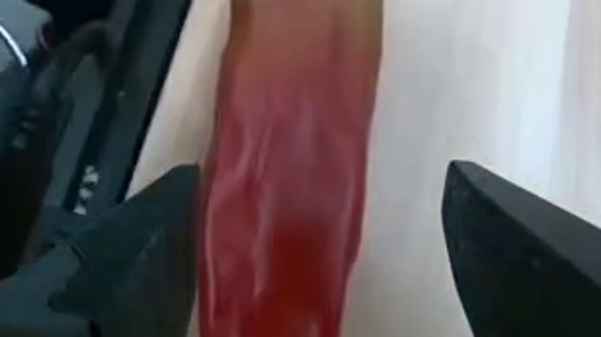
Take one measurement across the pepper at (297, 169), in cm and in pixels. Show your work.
Real span ≈ 3.2 cm
Endpoints: (208, 160), (365, 177)
Span in pixels = √((365 - 208)² + (177 - 160)²) = 158 px
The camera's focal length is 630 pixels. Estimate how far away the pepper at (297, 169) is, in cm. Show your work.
Depth = focal length · real span / span in pixels = 630 · 3.2 / 158 = 12.8 cm
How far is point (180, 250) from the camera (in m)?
0.09
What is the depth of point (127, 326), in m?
0.07
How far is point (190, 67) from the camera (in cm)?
16.7
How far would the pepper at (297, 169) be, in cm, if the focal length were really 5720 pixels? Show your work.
Depth = focal length · real span / span in pixels = 5720 · 3.2 / 158 = 115.8 cm
